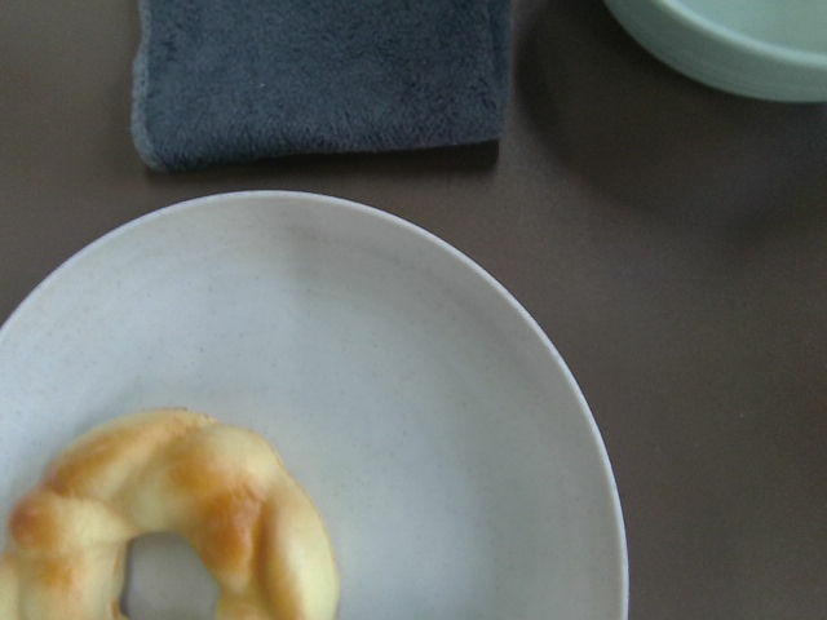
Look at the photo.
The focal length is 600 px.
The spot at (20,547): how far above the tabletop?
It's 2.4 cm up.
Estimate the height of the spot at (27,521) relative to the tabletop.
Its height is 2.5 cm.
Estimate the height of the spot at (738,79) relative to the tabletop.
It's 2.3 cm up.
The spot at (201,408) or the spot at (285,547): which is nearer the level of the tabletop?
The spot at (201,408) is lower.
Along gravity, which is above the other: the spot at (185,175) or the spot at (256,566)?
The spot at (256,566) is higher.
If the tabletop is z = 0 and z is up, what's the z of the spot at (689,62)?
It's 2.1 cm up.
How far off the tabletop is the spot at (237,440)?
It's 1.5 cm up.
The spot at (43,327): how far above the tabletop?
Its height is 1.6 cm.
